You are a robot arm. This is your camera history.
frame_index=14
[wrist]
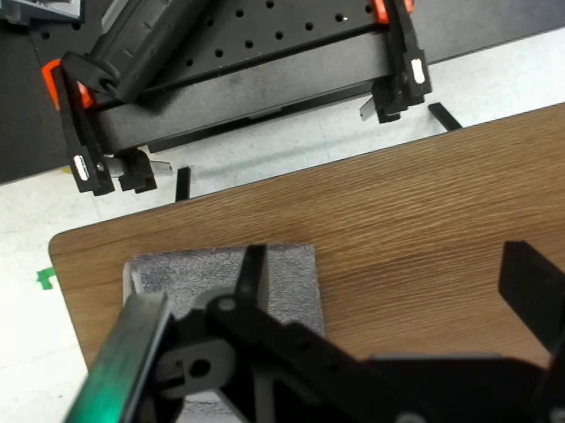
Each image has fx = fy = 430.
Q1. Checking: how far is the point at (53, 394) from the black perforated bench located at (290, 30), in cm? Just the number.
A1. 118.4

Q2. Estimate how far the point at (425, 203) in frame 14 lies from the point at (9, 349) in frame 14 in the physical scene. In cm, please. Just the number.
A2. 118.6

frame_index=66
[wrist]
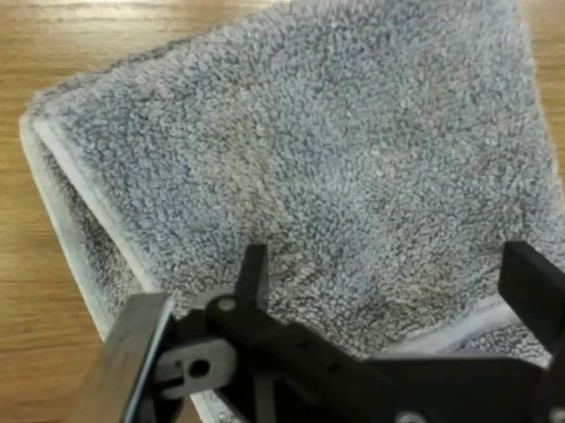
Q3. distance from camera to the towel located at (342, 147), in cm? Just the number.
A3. 16.3

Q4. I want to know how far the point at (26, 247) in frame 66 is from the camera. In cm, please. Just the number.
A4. 17.2

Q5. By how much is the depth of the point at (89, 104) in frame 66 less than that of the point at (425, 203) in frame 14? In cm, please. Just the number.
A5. 23.4

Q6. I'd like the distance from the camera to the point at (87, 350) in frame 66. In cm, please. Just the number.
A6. 18.1

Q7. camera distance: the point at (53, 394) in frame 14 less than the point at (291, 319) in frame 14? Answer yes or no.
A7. No

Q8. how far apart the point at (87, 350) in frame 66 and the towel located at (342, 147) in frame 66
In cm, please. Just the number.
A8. 13.1

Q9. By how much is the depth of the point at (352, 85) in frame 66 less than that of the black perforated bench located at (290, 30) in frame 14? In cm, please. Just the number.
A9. 18.0

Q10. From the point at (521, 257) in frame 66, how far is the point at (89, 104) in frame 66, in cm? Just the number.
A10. 15.8

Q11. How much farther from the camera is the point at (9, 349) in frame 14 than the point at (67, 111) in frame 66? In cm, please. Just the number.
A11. 100.5

